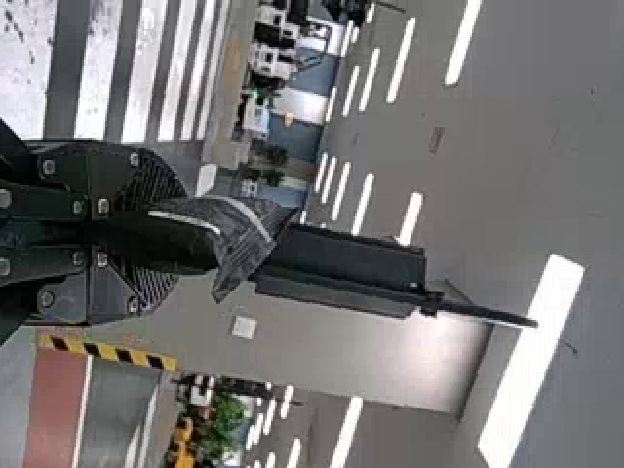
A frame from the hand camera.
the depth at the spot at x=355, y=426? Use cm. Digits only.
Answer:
475.9
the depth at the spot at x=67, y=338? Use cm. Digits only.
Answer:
246.4
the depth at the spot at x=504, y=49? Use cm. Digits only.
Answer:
323.6
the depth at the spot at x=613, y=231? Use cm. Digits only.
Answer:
189.6
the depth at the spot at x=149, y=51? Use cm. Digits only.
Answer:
315.9
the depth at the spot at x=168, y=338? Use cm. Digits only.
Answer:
247.5
